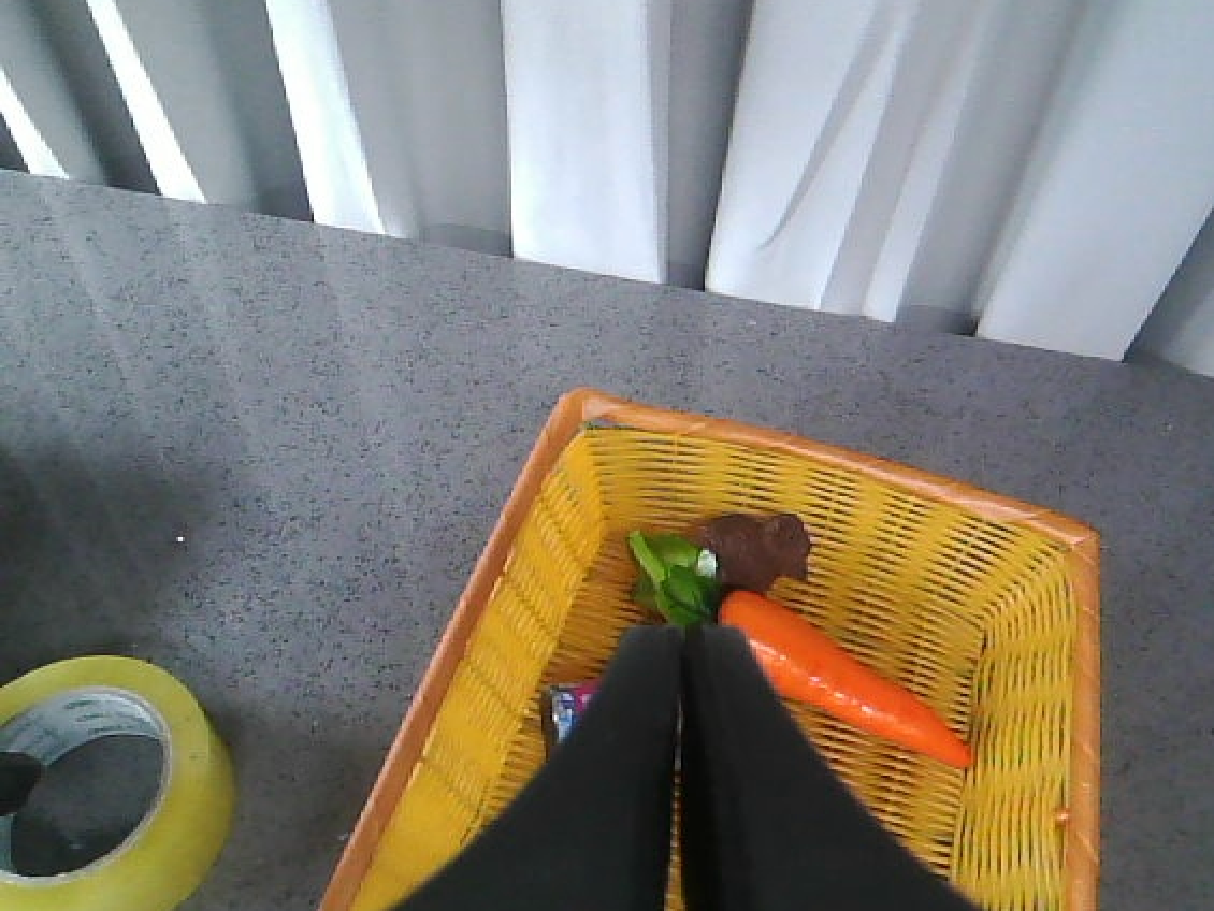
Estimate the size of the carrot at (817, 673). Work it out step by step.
Real size ≈ 13.2 cm
Opposite edges: (721, 607), (949, 764)
Size in pixels = √((949 − 721)² + (764 − 607)²) = 277 px
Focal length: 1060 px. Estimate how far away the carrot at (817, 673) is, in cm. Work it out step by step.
Depth = focal length × real size ÷ size in pixels = 1060 × 13.2 ÷ 277 = 50.5 cm
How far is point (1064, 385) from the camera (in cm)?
68.1
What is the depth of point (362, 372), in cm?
63.7
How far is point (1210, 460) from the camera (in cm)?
65.5
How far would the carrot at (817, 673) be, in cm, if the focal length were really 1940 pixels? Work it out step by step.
Depth = focal length × real size ÷ size in pixels = 1940 × 13.2 ÷ 277 = 92.4 cm
